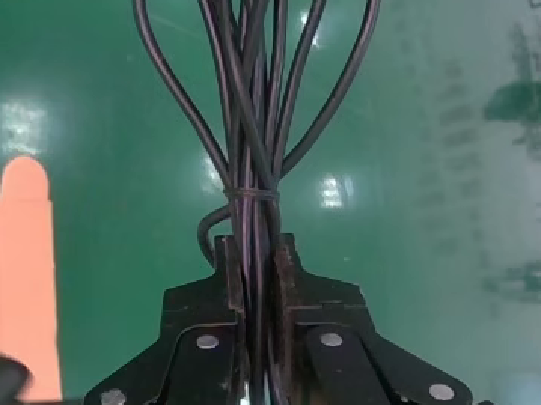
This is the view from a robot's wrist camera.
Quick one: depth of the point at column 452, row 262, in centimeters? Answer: 178.5 cm
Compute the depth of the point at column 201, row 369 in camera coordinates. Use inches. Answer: 4.2 in
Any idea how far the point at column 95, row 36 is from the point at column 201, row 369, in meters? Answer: 0.683 m
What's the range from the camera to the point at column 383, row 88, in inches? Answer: 63.8 in
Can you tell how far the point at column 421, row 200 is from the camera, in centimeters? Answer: 167.7 cm
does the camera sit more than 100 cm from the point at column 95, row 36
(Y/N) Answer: N
